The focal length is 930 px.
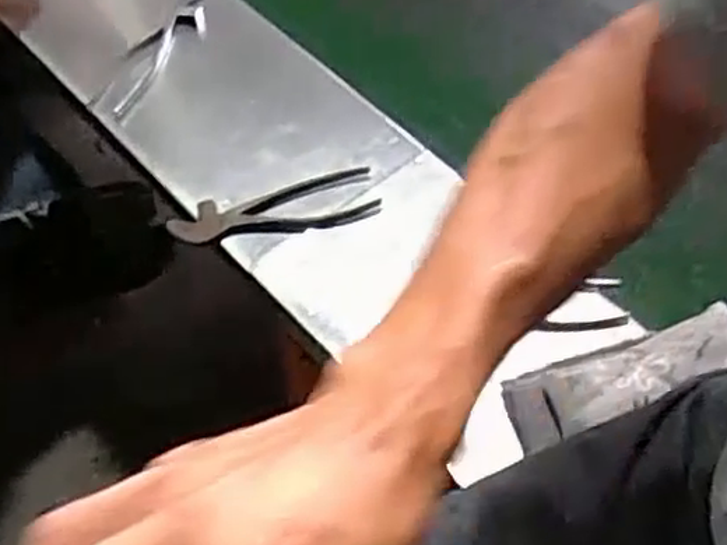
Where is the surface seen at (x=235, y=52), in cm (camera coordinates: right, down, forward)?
(-14.0, -24.2, 103.1)

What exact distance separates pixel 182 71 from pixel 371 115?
22.0 cm

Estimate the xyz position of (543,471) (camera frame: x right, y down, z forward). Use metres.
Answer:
(0.114, 0.127, 0.590)

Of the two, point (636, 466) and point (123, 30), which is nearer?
point (636, 466)

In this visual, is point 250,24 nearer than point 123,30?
Yes

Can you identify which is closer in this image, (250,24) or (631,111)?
(631,111)

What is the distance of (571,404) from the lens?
2.344 ft

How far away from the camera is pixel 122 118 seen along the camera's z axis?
976 millimetres

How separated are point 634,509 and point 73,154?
908 millimetres

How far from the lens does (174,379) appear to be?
4.672 ft

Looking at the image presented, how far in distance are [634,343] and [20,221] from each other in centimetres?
76.3

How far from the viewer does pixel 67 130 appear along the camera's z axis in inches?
47.50

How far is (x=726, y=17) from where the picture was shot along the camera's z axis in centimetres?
36.6

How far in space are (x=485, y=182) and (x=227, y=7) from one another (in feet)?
2.444

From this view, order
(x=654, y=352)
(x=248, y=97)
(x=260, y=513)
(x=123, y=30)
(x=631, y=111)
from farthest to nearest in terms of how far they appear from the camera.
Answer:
1. (x=123, y=30)
2. (x=248, y=97)
3. (x=654, y=352)
4. (x=631, y=111)
5. (x=260, y=513)

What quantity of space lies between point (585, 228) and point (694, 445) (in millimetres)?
233

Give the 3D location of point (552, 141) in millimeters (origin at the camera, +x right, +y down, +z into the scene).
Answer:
(83, -58, 409)

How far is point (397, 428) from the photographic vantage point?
332mm

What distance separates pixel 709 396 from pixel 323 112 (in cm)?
52.9

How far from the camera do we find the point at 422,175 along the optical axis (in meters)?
0.913

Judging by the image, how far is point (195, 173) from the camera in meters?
0.927

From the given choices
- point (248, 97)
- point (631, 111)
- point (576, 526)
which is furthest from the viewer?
point (248, 97)

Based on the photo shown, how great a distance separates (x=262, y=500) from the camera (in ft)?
1.003
